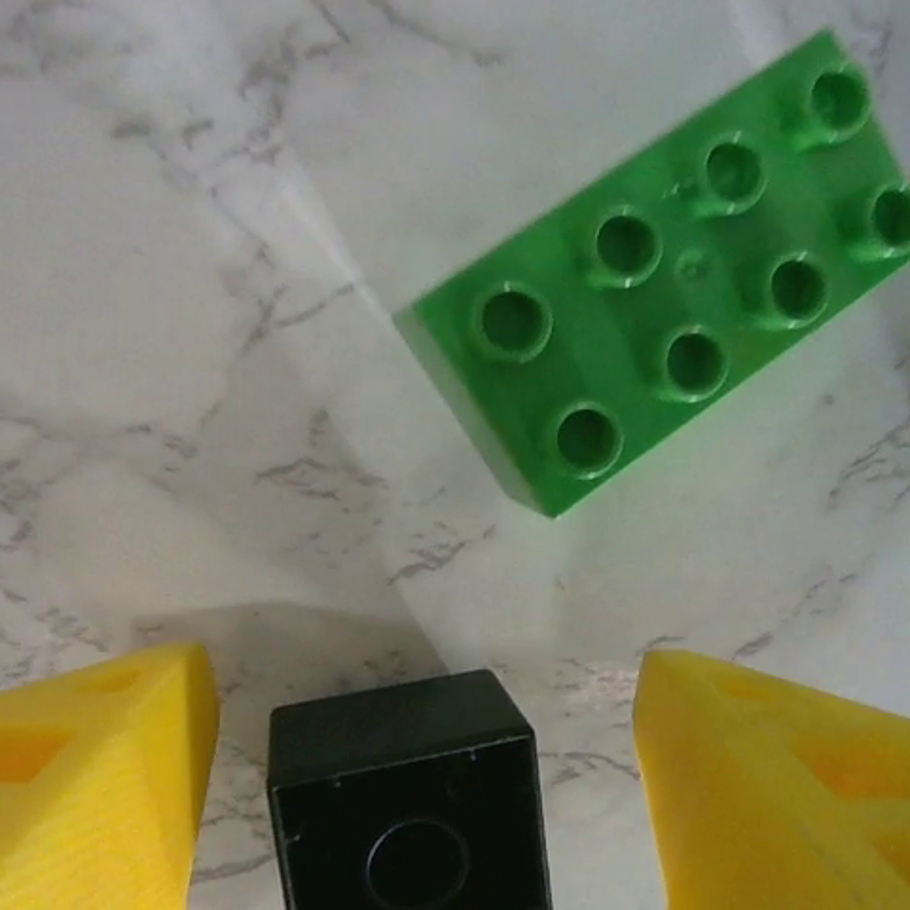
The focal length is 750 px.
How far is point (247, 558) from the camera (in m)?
0.103
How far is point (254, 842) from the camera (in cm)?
10.7
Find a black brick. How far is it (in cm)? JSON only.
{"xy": [408, 806], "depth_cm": 8.5}
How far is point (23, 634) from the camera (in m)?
0.099
